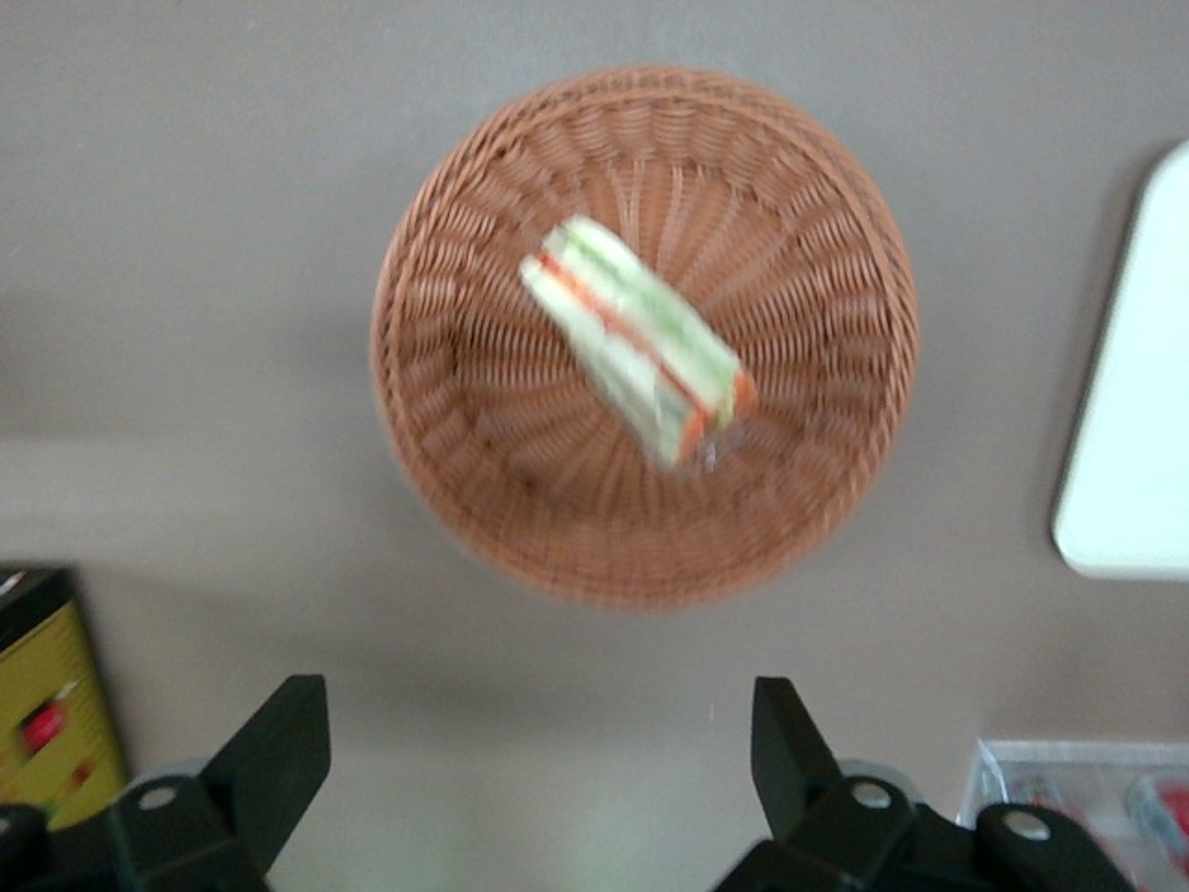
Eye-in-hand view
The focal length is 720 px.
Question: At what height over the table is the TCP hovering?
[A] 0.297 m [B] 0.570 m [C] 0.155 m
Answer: [A] 0.297 m

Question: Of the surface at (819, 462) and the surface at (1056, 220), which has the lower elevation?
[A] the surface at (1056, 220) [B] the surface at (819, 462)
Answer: [A] the surface at (1056, 220)

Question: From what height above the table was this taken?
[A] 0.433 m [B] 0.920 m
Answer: [A] 0.433 m

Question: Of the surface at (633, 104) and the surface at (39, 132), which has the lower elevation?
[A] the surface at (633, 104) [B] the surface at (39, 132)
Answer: [B] the surface at (39, 132)

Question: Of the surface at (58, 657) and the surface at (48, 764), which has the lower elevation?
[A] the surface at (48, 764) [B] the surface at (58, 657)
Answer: [B] the surface at (58, 657)

